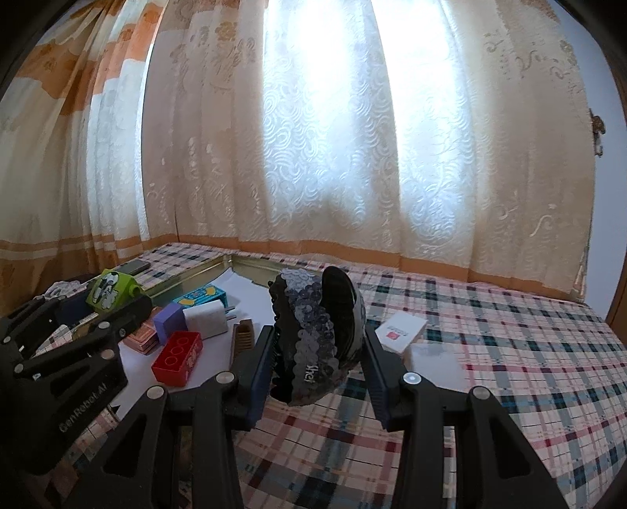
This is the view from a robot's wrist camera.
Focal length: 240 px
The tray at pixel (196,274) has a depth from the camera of 0.329 m.
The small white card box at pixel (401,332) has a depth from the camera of 0.243 m.
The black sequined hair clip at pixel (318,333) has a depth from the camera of 0.106 m.
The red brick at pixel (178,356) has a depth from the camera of 0.189 m.
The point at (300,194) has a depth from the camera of 0.478 m.
